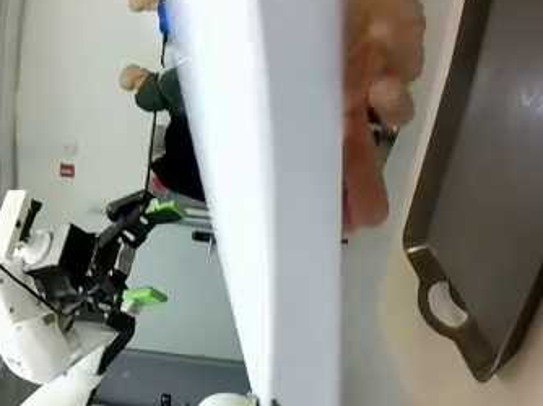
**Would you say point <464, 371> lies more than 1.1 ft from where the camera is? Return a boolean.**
True

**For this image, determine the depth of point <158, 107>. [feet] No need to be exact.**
11

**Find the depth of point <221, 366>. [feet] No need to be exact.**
17

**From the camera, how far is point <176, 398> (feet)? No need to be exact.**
16

